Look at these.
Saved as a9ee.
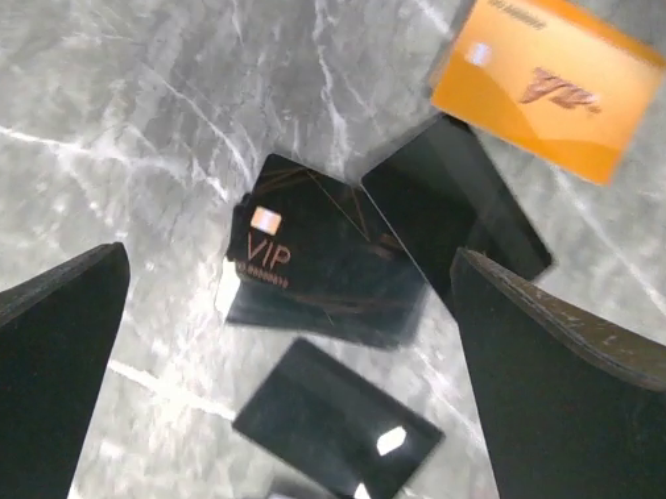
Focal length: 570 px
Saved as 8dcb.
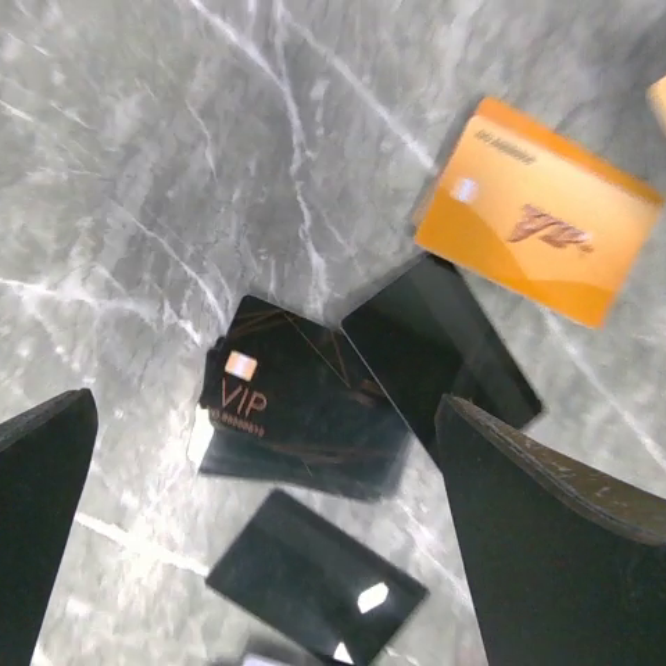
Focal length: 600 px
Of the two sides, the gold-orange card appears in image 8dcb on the right.
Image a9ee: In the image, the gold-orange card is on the right.
